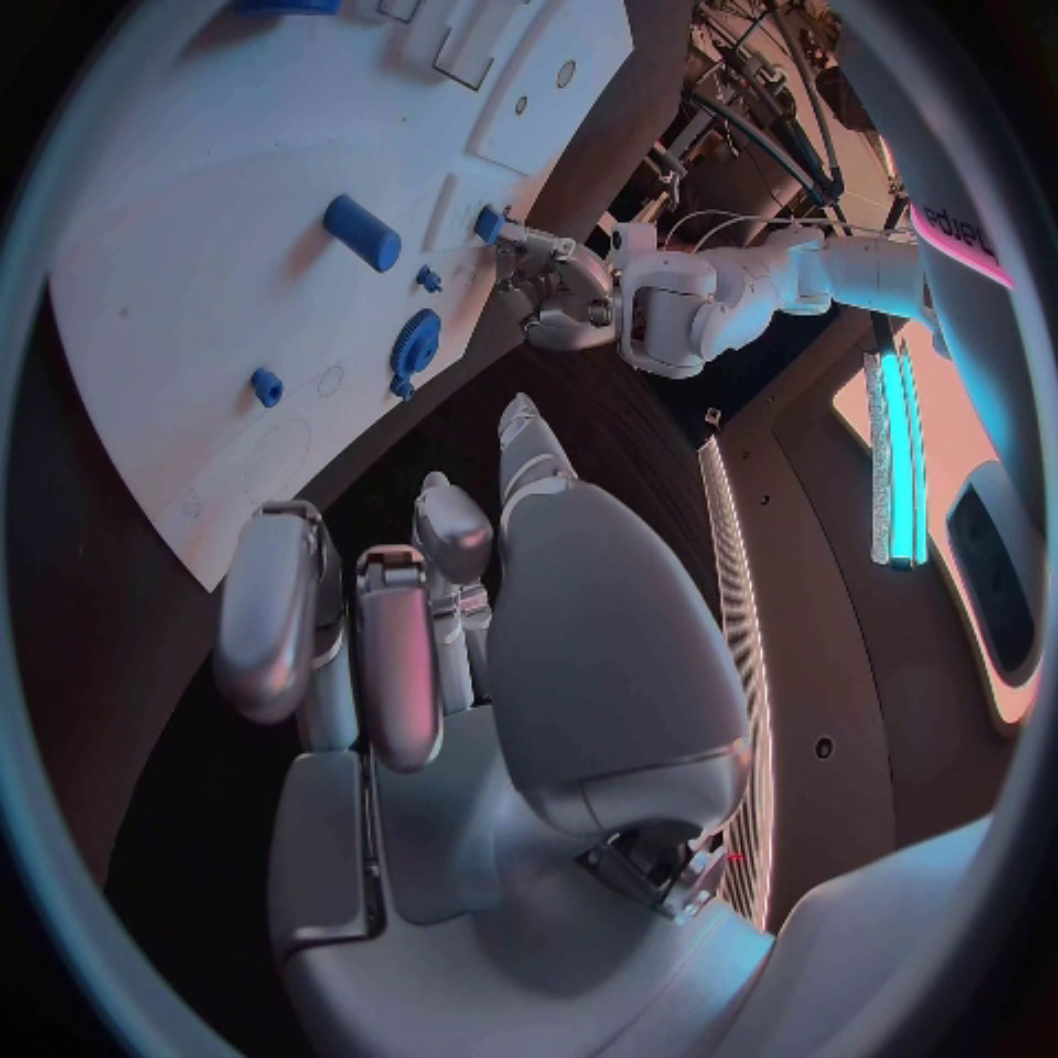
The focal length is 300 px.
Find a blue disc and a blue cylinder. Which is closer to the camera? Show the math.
Blue disc: pixel (415, 340), depth ~ 24.0 cm
Blue cylinder: pixel (364, 232), depth ~ 9.0 cm
Depths: 9.0 < 24.0
Closer: blue cylinder
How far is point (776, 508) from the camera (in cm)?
154.4
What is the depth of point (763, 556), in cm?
148.0
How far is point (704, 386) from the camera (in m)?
2.422
